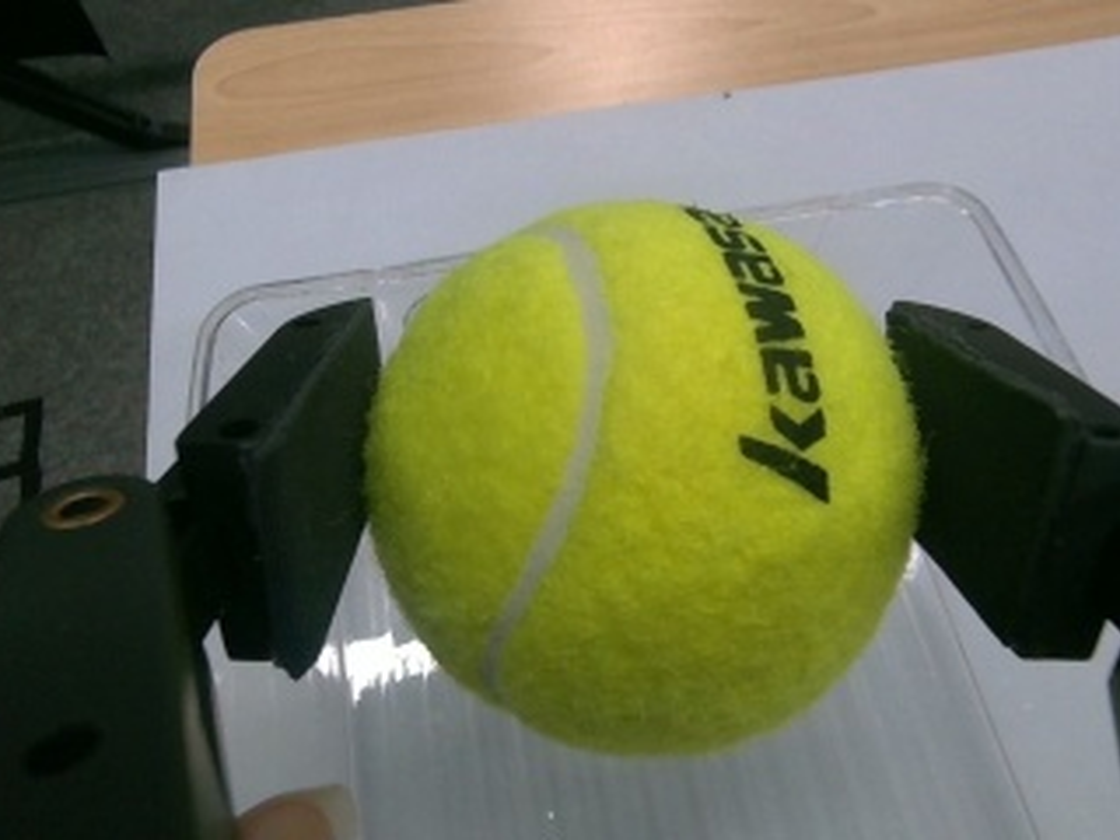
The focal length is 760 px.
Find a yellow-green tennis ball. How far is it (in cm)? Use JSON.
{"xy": [645, 453], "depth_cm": 6.0}
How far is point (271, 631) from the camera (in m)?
0.08
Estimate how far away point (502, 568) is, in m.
0.07
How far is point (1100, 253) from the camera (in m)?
0.25
